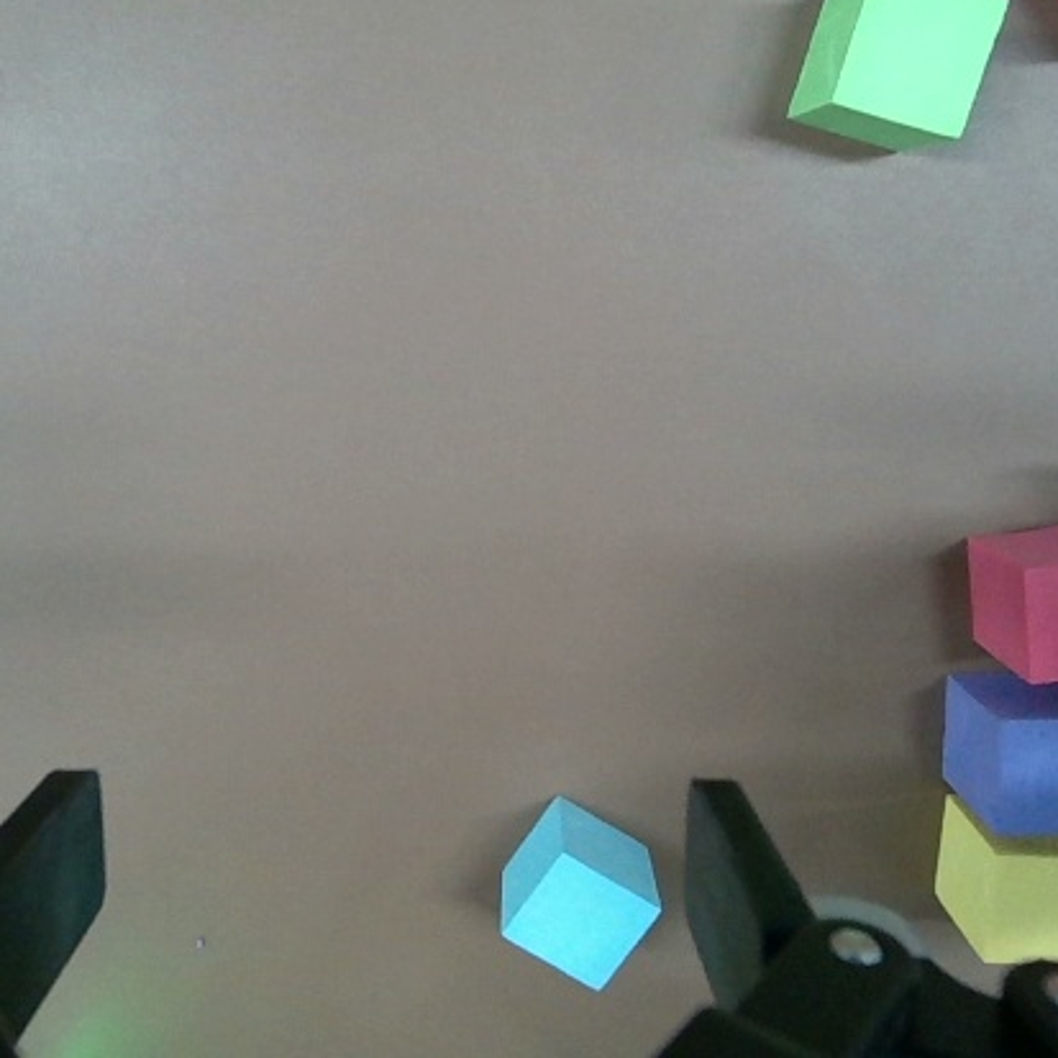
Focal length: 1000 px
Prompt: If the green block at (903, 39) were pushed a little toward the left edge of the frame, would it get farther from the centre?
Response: no

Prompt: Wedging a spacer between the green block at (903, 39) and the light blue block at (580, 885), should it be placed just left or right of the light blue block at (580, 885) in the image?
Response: right

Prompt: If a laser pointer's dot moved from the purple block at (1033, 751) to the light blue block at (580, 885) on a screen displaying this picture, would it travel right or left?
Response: left

